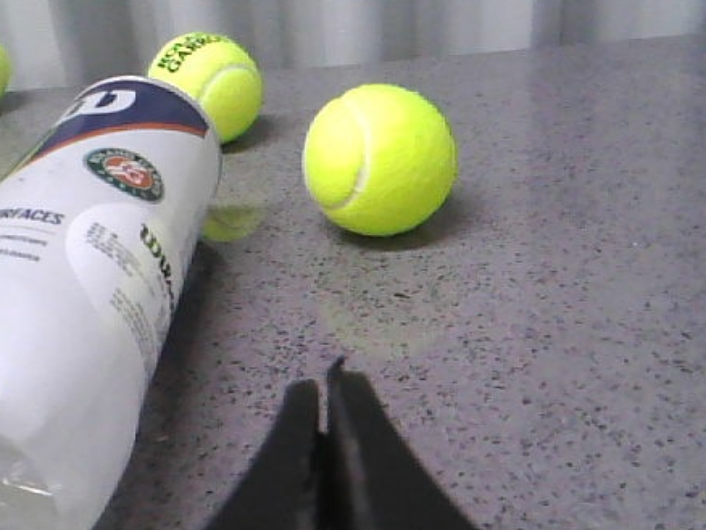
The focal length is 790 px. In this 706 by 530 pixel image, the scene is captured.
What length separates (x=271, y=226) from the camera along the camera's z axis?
0.371 meters

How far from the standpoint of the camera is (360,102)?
0.327 meters

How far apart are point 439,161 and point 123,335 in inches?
6.64

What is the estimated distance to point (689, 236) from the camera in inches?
13.51

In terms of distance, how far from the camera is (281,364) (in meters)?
0.275

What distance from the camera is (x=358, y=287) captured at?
12.51 inches

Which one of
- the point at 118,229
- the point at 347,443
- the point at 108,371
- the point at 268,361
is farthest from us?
the point at 268,361

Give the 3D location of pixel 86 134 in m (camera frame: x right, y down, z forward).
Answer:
(-0.095, -0.046, 0.277)

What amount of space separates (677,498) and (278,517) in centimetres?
17.0

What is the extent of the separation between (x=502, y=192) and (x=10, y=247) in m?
0.248

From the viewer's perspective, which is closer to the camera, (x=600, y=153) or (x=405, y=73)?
(x=600, y=153)

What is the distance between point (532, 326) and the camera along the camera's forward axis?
28.9 cm

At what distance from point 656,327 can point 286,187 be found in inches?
7.80

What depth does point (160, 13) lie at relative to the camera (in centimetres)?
63.1

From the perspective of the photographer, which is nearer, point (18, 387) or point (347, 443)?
point (347, 443)

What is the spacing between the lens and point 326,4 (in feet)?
2.031

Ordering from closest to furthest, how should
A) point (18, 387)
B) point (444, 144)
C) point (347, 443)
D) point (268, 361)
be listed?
point (347, 443)
point (18, 387)
point (268, 361)
point (444, 144)

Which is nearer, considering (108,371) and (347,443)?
(347,443)

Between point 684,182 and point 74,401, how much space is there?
312mm

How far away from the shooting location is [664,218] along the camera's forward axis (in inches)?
14.07

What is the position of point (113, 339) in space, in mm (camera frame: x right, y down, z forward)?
(-61, 19, 201)

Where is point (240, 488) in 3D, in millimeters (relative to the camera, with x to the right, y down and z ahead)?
(-12, 23, 84)

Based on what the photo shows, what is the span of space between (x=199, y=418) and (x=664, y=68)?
44.8cm
